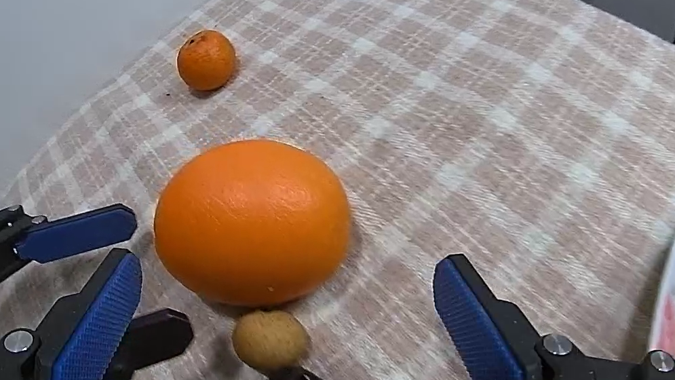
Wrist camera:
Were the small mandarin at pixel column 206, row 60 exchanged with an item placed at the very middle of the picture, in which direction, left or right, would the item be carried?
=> Left
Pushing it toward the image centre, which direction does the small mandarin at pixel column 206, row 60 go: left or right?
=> Right
